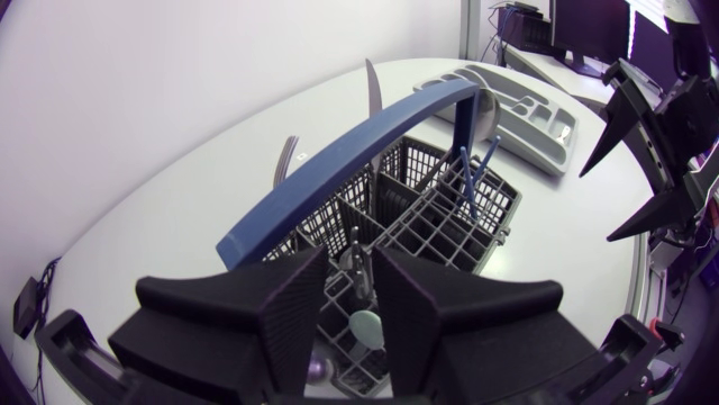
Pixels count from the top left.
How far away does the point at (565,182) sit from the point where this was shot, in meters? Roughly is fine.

0.34

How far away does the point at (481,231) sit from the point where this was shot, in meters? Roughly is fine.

0.18

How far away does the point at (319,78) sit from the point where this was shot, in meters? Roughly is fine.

0.74

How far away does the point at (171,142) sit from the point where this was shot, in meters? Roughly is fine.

0.52

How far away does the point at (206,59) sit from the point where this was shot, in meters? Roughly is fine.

0.48

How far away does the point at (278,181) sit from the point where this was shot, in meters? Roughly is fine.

0.19

